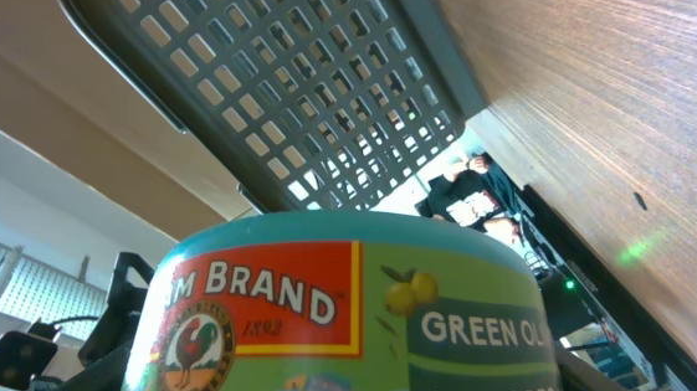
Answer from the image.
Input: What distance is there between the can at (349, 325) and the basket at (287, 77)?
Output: 39.1 cm
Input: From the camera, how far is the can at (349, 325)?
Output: 4.5 cm
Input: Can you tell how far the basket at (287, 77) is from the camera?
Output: 40.7 cm
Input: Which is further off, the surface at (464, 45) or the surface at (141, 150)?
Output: the surface at (141, 150)
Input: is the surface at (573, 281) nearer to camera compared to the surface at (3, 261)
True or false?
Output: true
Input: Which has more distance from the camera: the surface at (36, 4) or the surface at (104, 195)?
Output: the surface at (104, 195)
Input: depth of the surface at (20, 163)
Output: 229.0 cm
